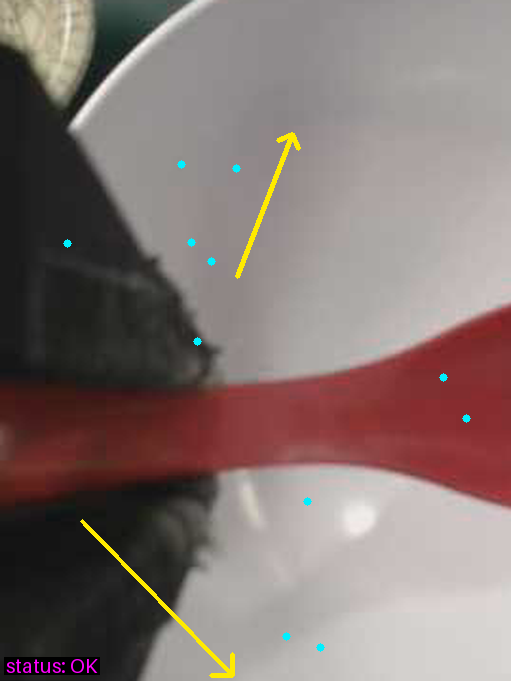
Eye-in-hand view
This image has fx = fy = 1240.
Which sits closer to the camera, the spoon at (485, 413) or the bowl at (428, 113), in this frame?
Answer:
the spoon
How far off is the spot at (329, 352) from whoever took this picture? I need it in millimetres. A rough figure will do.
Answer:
approx. 258 millimetres
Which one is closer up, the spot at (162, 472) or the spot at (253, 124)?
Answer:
the spot at (162, 472)
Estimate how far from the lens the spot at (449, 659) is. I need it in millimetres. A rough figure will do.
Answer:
approx. 233 millimetres
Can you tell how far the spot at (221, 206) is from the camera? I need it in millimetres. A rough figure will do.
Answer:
approx. 244 millimetres
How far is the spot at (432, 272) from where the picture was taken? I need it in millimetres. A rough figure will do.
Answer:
approx. 253 millimetres
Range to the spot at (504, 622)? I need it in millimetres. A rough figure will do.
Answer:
approx. 237 millimetres
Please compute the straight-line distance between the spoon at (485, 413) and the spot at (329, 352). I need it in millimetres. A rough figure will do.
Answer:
approx. 98 millimetres
